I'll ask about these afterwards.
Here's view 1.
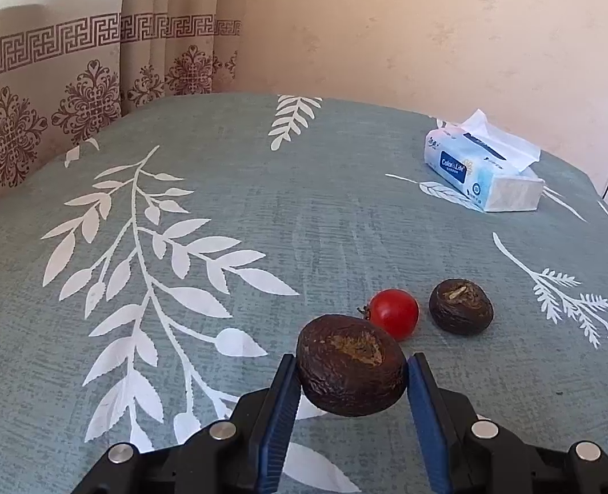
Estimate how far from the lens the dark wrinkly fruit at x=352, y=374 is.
That's 106 mm.
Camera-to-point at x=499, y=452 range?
It's 59 mm away.
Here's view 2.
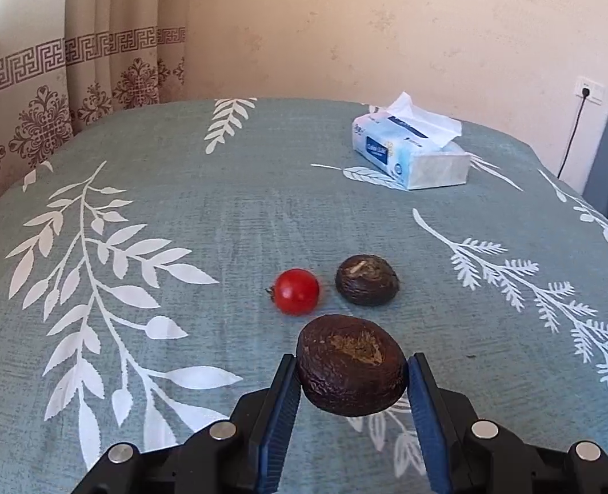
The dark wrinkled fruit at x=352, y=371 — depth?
106 mm from the camera.
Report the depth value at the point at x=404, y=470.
136 mm, roughly.
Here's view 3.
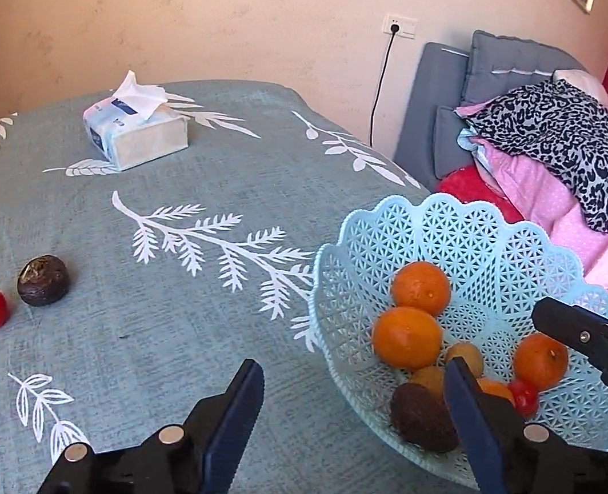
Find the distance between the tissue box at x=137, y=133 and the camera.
The depth is 324 mm.
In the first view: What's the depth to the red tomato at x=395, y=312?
The depth is 179 mm.
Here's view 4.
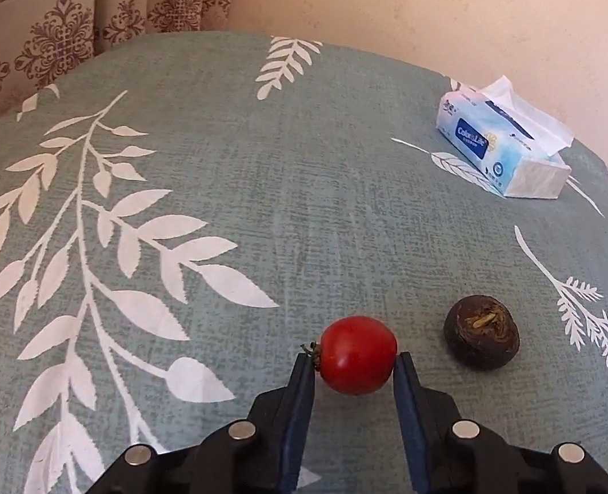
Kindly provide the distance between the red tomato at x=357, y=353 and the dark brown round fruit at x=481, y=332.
Around 71 mm.
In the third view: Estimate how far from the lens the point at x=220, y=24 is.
About 962 mm from the camera.
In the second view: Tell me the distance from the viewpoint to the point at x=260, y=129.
Around 455 mm.
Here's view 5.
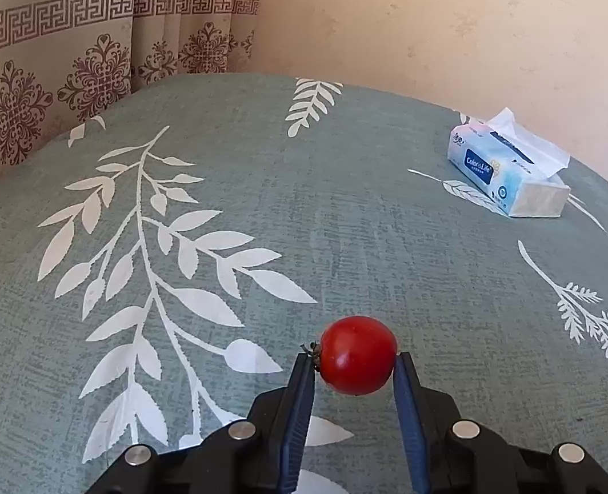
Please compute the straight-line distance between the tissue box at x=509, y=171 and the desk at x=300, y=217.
Just about 204 mm.
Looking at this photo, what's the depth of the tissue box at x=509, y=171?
About 287 mm from the camera.
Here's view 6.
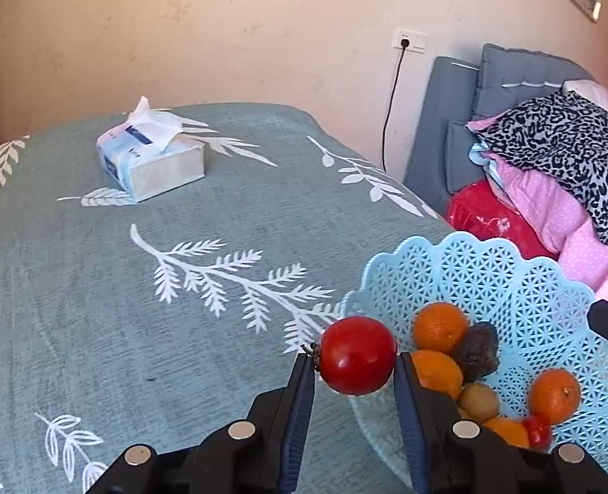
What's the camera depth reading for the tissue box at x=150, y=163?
The camera is 331 mm from the tissue box at x=150, y=163.
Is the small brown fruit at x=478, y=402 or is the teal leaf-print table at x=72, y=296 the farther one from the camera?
The teal leaf-print table is the farther one.
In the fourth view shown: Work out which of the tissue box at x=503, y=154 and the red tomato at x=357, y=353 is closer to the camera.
It looks like the red tomato is nearer.
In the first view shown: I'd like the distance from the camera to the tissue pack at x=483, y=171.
It's roughly 310 mm from the lens.
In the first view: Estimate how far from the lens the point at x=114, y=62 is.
I'd say 432 mm.
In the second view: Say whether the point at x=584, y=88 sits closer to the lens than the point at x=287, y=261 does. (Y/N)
N.
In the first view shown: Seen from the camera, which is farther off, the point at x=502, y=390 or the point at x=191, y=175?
It's the point at x=191, y=175.
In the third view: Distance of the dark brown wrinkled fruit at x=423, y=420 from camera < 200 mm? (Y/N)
Y.
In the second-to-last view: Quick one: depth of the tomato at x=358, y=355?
Roughly 109 mm from the viewpoint.
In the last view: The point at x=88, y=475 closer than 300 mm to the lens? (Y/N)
Y.
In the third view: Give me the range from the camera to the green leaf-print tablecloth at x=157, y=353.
The depth is 187 mm.
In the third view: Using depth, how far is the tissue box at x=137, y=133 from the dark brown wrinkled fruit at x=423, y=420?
approx 354 mm
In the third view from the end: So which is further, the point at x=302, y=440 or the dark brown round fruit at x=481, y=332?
Looks like the dark brown round fruit at x=481, y=332.
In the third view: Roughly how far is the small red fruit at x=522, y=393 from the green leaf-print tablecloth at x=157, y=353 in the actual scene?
Somewhere around 213 mm.
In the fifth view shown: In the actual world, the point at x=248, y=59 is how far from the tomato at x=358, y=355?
approx 1055 mm
